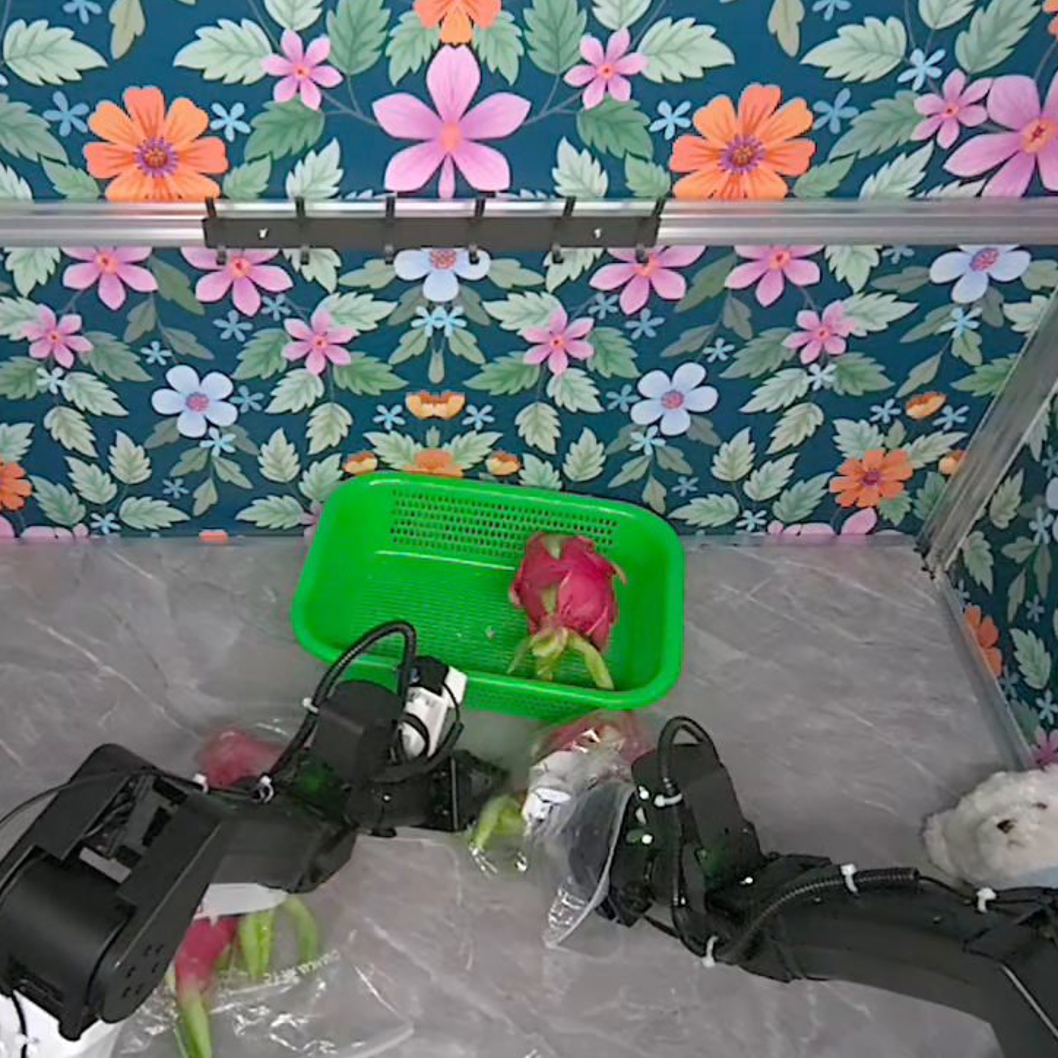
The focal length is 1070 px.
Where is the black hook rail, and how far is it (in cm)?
(474, 233), 93.2 cm
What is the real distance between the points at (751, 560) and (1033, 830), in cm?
43.9
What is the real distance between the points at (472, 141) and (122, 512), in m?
0.562
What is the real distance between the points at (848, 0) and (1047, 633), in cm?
63.6
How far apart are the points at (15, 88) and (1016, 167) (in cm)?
84.8
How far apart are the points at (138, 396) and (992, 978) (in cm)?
91.4
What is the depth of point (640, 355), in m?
1.074
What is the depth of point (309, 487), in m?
1.192
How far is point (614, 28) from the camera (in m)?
0.834
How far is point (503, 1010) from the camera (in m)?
0.886
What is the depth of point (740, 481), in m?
1.201
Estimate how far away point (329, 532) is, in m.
1.141
